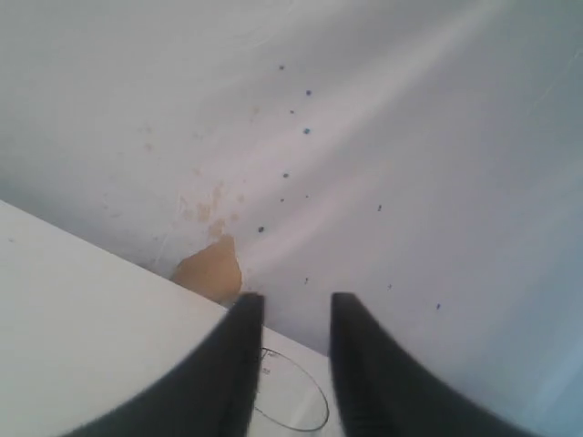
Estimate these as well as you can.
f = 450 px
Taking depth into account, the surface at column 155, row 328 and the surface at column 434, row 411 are 56 cm apart.
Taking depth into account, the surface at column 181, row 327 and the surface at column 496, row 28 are 63 cm apart.
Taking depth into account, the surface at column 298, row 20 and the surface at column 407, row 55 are 17 cm apart.
